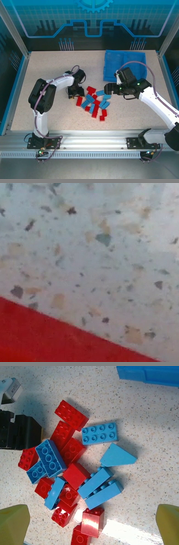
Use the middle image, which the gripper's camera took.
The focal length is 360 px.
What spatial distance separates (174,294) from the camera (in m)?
0.075

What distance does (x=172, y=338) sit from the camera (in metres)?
0.079

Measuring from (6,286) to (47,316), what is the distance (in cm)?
1.0

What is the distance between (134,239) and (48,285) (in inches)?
0.74

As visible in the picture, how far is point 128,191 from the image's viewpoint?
6.7 centimetres

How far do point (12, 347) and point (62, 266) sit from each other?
0.83 inches

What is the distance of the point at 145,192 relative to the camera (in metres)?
0.067

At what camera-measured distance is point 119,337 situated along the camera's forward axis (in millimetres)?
77

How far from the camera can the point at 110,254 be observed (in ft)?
0.231

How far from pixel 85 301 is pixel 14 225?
2.1 cm

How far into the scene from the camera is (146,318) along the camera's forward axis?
0.250ft

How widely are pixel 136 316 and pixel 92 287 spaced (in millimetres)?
12

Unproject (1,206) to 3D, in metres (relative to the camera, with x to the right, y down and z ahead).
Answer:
(-0.016, -0.012, 0.065)

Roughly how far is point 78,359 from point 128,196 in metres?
0.031

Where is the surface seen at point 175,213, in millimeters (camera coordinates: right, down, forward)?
(16, -11, 69)

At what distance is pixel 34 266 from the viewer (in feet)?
0.228

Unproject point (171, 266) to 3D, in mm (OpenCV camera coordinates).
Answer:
(16, -1, 73)

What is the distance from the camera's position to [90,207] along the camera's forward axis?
0.067 m
